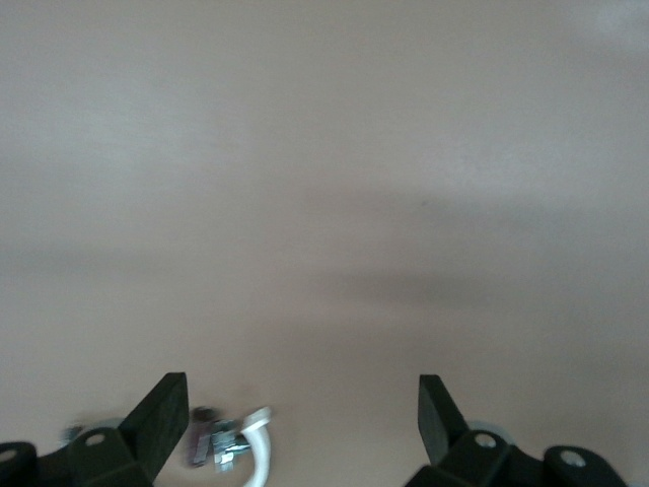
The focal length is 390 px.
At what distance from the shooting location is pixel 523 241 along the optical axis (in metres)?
0.463

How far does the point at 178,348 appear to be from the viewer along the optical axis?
449 mm

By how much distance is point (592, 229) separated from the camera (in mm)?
468

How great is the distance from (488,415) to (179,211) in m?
0.456

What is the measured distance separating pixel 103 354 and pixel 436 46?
0.497 meters

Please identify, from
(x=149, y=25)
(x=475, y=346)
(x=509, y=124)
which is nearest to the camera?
(x=149, y=25)

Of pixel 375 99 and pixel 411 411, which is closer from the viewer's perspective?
pixel 375 99

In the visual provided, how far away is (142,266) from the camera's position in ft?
1.398

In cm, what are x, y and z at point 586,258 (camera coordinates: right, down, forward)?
(31.6, 1.3, 47.5)

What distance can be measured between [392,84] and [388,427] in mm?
408

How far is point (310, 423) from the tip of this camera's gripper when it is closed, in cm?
35.5

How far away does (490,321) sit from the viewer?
47.9 cm

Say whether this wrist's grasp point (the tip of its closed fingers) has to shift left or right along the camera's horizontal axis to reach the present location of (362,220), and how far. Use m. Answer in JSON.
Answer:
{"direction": "right", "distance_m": 0.049}

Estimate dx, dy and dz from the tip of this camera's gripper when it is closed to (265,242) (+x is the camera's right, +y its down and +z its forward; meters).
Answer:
(-0.058, -0.068, 0.269)

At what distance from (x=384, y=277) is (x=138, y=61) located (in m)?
0.342

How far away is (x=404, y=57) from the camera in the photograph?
16.08 inches

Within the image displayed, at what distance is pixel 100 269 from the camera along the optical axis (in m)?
0.422

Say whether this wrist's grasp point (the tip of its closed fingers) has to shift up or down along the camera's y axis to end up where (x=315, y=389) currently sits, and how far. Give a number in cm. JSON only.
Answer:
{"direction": "down", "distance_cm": 10.9}

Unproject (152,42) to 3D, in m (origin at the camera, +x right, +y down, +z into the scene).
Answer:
(-0.172, -0.202, 0.383)

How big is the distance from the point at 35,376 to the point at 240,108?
0.377 metres

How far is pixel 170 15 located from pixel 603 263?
1.836 ft

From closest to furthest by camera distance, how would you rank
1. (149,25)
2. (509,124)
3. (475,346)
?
(149,25), (509,124), (475,346)

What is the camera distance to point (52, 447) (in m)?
0.458

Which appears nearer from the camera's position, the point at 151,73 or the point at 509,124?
the point at 151,73

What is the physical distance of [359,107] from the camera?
1.359ft

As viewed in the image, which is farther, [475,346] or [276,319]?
[475,346]

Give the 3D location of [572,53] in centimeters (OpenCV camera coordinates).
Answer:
(26.6, -21.2, 42.4)
